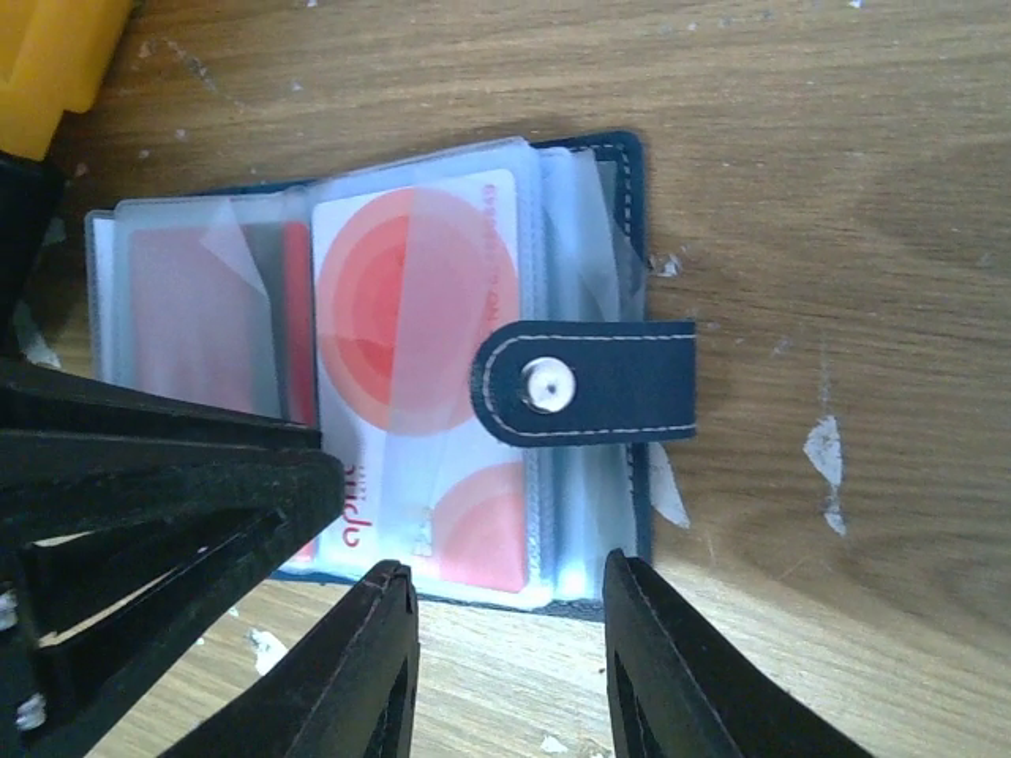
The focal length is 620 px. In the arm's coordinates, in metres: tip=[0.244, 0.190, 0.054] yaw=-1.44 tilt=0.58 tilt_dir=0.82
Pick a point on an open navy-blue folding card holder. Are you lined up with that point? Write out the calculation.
Open navy-blue folding card holder: at (632, 384)
Where the gripper would land: (570, 540)
Gap right in the picture ~ 0.014 m
Gap up in the picture ~ 0.032 m
Picture right, in the arm's axes = (cos(yaw), sin(yaw)) = (cos(-1.44), sin(-1.44)) = (0.130, -0.991)
Picture up, in the arm's axes = (-sin(yaw), cos(yaw)) = (0.991, 0.130)
Move = gap right * picture right + gap up * picture up = 0.014 * (0.130, -0.991) + 0.032 * (0.991, 0.130) = (0.034, -0.010) m
Goal = tip + move = (0.244, 0.190) + (0.034, -0.010) = (0.278, 0.180) m
Length of the move = sqrt(0.034**2 + (-0.010)**2) = 0.035 m
Lined up (within 0.02 m)? 0.035 >= 0.02, so no
